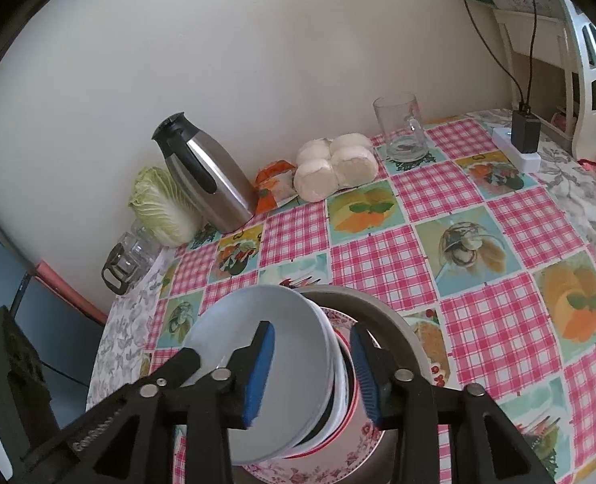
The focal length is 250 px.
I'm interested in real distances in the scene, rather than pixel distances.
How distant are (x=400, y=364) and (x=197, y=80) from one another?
25.15 inches

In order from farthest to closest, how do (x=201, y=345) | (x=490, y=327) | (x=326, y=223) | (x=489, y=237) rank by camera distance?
(x=326, y=223) → (x=489, y=237) → (x=490, y=327) → (x=201, y=345)

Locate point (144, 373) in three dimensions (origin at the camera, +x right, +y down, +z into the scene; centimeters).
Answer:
(-30.8, 24.9, 36.7)

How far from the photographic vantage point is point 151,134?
53.7cm

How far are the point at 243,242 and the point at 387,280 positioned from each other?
0.959 ft

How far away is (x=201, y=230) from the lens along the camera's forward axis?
1.971ft

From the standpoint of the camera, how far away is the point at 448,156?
1.214ft

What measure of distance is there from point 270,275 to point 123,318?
1.648 feet

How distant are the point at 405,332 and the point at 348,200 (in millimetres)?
271

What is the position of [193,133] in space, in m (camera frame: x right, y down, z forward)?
(-0.198, -0.208, 0.406)

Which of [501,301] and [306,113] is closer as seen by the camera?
[501,301]

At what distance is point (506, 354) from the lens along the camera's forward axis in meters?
0.157

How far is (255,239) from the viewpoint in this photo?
461 millimetres

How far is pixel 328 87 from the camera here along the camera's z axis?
0.475 meters

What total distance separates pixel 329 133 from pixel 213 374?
1.912ft

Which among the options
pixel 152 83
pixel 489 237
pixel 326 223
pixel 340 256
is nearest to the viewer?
pixel 489 237

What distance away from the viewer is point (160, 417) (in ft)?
0.177

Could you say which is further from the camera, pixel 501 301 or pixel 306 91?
pixel 306 91

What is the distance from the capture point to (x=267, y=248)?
42.1cm

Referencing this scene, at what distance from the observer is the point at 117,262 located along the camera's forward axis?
1.928 ft

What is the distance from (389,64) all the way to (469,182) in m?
0.331

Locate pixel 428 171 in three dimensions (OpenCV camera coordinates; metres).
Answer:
(0.219, -0.124, 0.366)

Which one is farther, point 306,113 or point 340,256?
point 306,113
